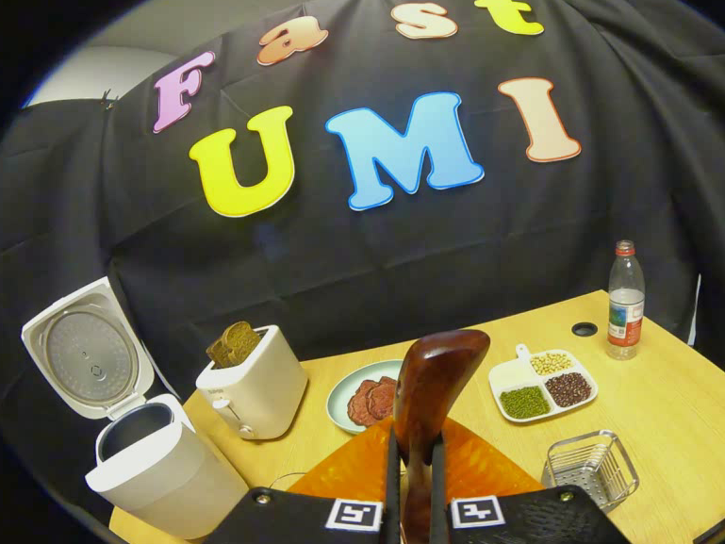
Prompt: Compared with the point at 508,441, is the point at 409,200 farther from the camera?
Response: Yep

Prompt: I'd like to know the distance between the point at 330,421 and the point at 201,294. Round it.
Response: 65 centimeters

Prompt: Say how far the point at 502,111 is from the point at 409,200. Round it.
Response: 38 centimeters

Prompt: what is distance of the point at 472,338 to the camera
Round it.
Response: 9 centimeters

Prompt: In terms of distance to the camera, which is greater: the point at 502,111 or the point at 201,294?
Response: The point at 201,294

